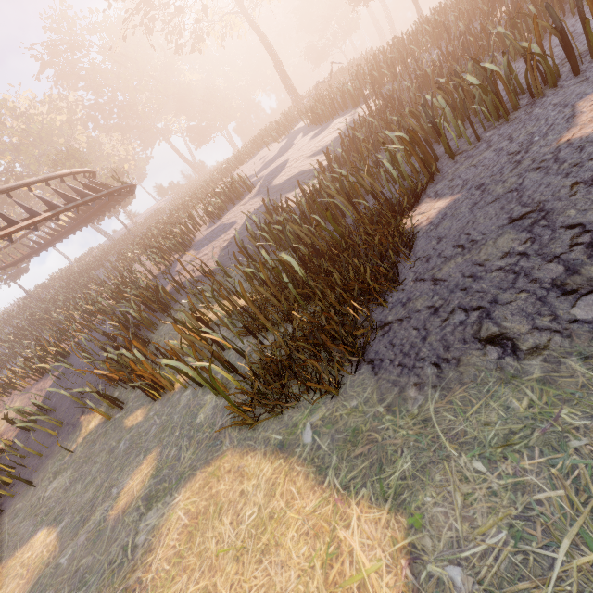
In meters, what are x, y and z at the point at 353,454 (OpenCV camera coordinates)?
(0.43, 1.20, 2.26)

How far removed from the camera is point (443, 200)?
15.1 feet

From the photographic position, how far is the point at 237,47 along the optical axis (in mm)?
66938

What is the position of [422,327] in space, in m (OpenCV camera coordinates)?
(1.19, 0.29, 2.80)

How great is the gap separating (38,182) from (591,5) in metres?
17.7

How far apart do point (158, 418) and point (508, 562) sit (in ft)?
18.7

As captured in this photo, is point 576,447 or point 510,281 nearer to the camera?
point 576,447

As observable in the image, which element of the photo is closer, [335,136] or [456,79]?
[456,79]

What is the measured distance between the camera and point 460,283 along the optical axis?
2.92 m

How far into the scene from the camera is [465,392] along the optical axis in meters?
2.04

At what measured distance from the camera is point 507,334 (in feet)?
7.09

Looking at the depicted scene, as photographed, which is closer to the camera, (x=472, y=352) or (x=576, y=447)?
(x=576, y=447)

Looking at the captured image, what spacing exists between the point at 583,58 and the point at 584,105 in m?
2.39

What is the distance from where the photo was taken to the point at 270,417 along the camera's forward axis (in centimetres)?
319

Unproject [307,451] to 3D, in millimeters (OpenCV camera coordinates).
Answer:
(93, 1354, 2586)

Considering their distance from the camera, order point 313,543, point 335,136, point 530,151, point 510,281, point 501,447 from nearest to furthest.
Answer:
point 501,447
point 313,543
point 510,281
point 530,151
point 335,136

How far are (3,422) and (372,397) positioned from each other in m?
16.2

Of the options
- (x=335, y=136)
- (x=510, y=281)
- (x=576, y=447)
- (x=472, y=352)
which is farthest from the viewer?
(x=335, y=136)

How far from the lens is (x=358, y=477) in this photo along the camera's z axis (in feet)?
6.87

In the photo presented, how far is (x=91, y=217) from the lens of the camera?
2186 cm

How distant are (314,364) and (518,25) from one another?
1271 cm

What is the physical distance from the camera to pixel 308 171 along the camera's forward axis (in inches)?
509

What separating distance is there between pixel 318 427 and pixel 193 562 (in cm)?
150
